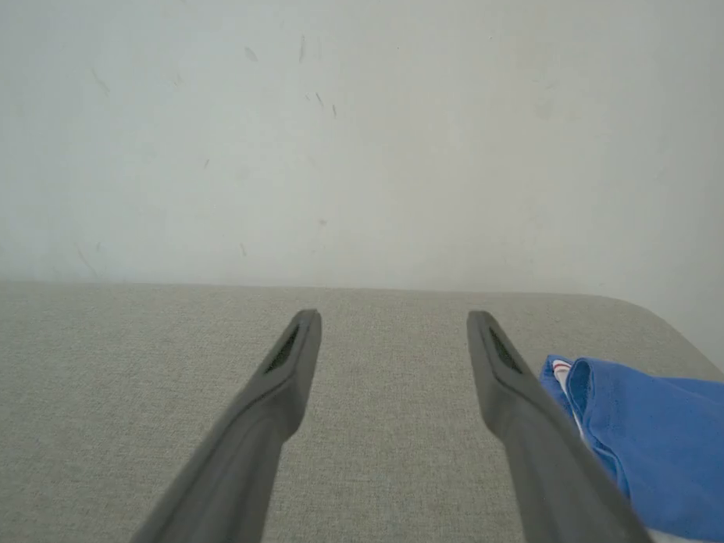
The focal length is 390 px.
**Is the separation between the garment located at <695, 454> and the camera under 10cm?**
no

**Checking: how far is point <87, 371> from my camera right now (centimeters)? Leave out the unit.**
33.1

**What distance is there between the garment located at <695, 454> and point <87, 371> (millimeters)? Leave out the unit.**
443

